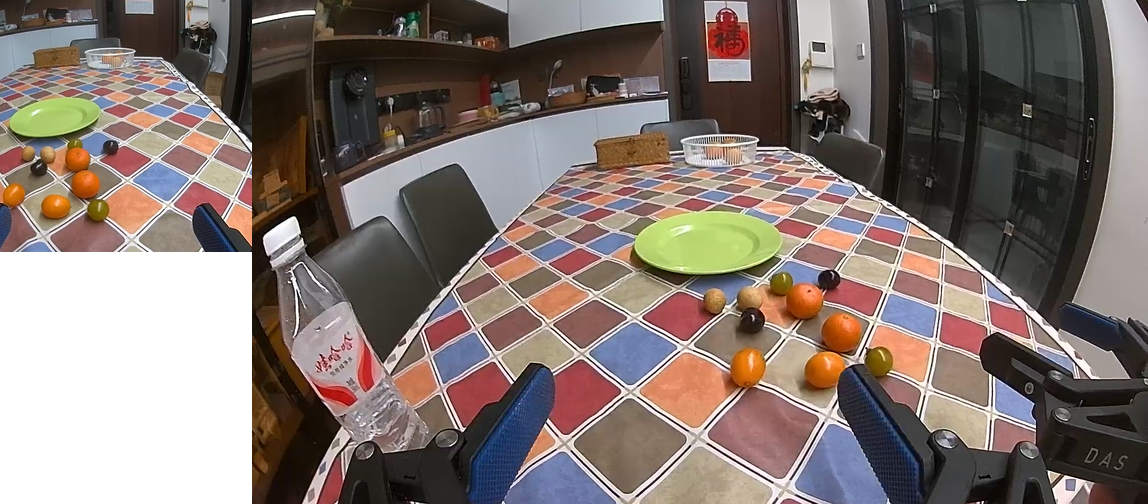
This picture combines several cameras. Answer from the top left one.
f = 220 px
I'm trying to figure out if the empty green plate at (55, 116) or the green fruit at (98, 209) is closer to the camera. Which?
green fruit
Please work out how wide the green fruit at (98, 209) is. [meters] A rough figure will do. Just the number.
0.03
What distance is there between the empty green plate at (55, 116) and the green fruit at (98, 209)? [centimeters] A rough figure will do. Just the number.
34
